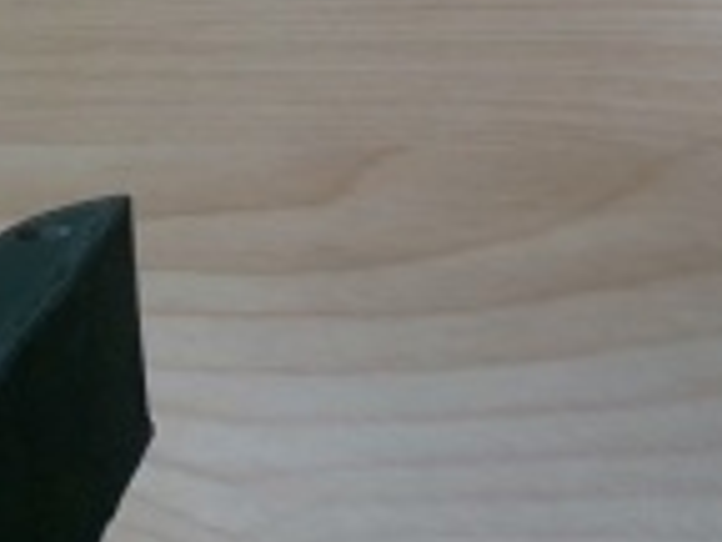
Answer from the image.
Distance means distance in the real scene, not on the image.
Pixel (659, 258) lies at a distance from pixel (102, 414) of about 4 inches.
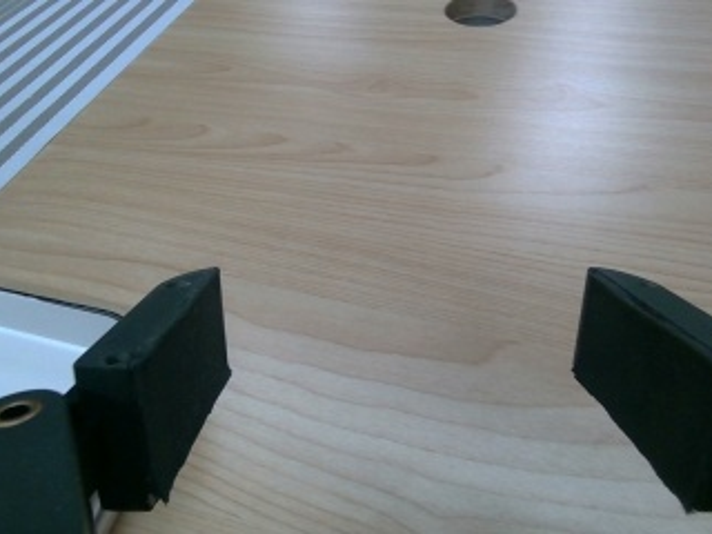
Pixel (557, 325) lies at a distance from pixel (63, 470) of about 7 inches.
